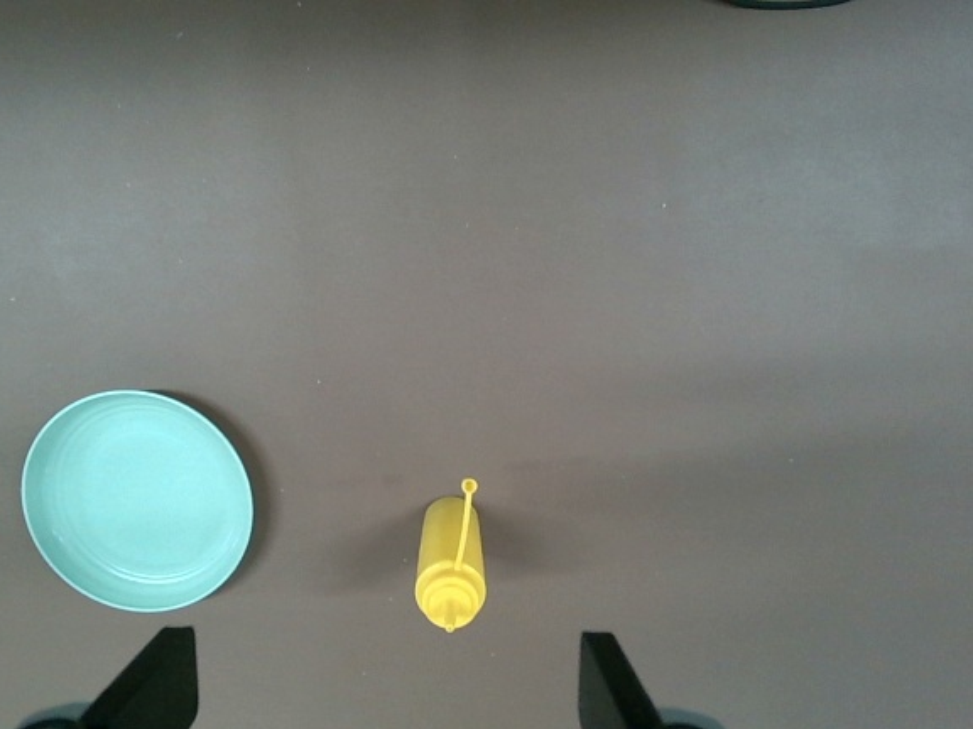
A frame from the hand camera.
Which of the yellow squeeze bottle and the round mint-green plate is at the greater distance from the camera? round mint-green plate
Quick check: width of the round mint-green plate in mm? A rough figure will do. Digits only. 198
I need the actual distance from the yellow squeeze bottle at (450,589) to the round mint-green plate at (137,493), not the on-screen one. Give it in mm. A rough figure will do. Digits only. 308
